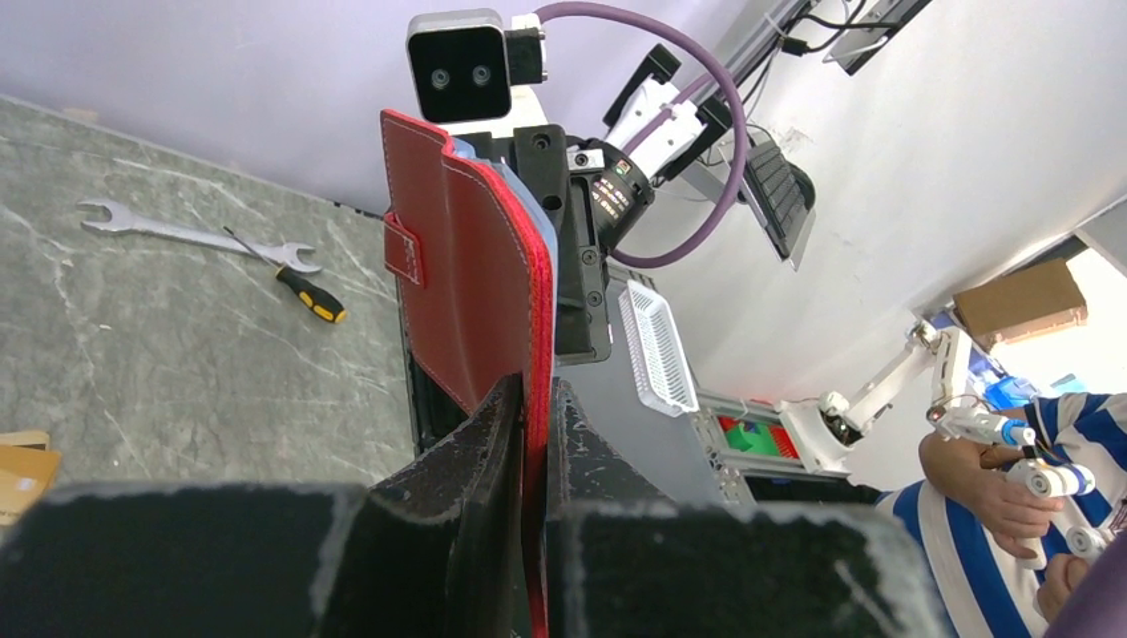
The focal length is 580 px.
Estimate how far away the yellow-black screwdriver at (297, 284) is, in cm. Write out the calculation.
True size ≈ 17.0 cm
Endpoints: (225, 226), (343, 320)
Size in pixels = √((343 − 225)² + (320 − 226)²) = 151 px
Distance = focal length × true size ÷ size in pixels = 580 × 17.0 ÷ 151 = 65.3 cm
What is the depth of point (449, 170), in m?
0.151
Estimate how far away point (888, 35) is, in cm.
59.6
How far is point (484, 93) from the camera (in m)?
0.260
